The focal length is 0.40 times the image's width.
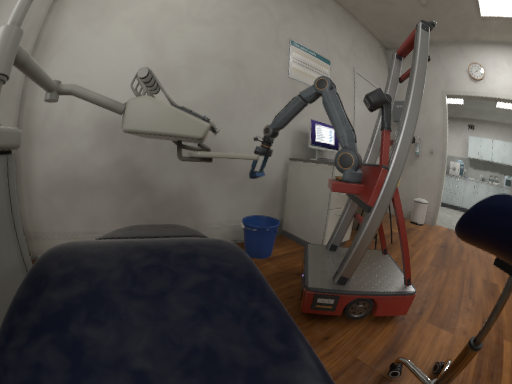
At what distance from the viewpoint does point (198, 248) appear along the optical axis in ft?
1.231

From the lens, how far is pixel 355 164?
86.8cm

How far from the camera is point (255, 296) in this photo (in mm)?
276

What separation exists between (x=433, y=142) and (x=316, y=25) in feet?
7.985

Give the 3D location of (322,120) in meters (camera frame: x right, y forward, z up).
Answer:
(0.702, 2.008, 0.754)

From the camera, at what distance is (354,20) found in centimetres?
210.1

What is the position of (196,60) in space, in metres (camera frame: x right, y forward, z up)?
(-0.432, 1.242, 0.954)

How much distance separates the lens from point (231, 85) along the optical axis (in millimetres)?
1428

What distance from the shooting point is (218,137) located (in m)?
1.464

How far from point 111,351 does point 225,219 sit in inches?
58.77

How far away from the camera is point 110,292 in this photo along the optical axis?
21.3cm

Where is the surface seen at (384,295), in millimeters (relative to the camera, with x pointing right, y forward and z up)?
(588, 731, -473)

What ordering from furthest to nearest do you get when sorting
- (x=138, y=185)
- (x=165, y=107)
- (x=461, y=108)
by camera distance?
(x=461, y=108) > (x=138, y=185) > (x=165, y=107)

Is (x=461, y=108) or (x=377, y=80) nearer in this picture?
(x=377, y=80)

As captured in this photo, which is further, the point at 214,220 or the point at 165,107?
the point at 214,220

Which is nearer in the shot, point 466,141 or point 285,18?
point 285,18

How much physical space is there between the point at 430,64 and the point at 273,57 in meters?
2.918

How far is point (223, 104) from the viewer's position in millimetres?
1430

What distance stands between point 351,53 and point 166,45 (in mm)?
2336

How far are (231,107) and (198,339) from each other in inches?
59.88

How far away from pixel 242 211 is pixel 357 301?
3.725ft

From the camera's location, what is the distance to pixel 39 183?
812 mm

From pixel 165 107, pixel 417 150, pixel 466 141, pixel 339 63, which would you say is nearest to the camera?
pixel 165 107
